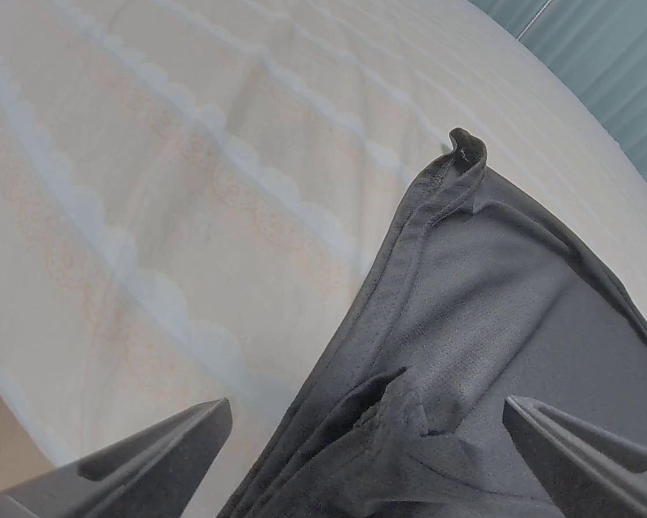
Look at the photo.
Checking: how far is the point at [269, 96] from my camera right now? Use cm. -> The depth is 17.9 centimeters.
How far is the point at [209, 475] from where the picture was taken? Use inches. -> 3.6 inches.
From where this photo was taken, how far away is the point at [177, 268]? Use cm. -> 11.8 centimeters or so.
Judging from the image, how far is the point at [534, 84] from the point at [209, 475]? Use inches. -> Approximately 31.7 inches.
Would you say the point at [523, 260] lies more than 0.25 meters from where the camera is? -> Nope
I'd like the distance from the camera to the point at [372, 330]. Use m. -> Around 0.129 meters.
